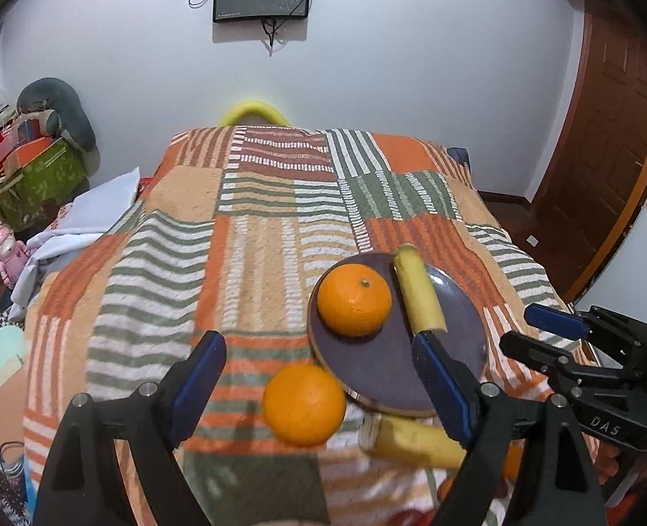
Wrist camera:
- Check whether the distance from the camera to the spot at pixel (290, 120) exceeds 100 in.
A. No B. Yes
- A
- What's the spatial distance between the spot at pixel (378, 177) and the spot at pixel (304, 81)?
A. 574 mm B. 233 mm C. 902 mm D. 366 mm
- C
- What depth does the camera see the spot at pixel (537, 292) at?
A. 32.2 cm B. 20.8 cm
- A
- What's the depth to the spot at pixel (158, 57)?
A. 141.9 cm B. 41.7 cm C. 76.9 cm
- C
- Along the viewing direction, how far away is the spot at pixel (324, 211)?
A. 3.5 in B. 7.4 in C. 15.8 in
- C
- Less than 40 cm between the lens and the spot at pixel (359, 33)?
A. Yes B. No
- B
